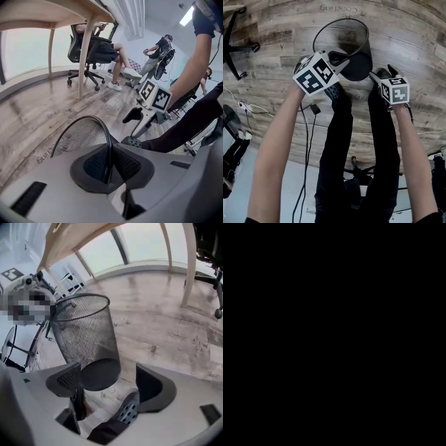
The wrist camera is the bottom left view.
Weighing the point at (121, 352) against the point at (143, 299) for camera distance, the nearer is the point at (121, 352).
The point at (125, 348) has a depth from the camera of 34.5 centimeters.
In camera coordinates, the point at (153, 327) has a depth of 33.2 centimeters.
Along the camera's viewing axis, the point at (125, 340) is 36.5 centimeters out.
